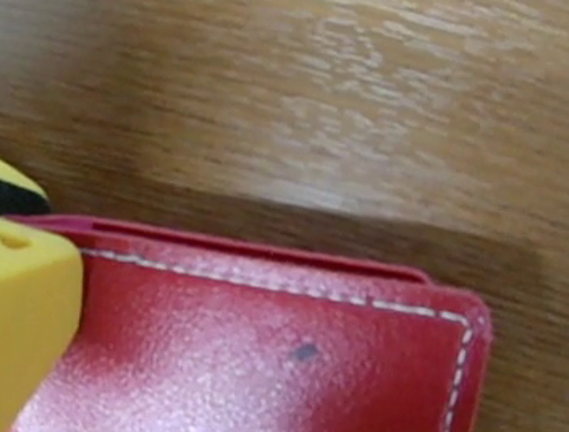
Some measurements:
Camera-to-surface at (89,296) range in cm? 9.8 centimetres
How far does the surface at (498,371) lie from the point of view of this shot in cm? 9.8 centimetres
What's the depth to the surface at (458,321) in cm? 8.6 centimetres
Are the camera and the surface at (49,241) less than 13 centimetres apart? (Y/N) Y
Let me know the depth of the surface at (63,292). Report lengths in cm. 8.8 centimetres
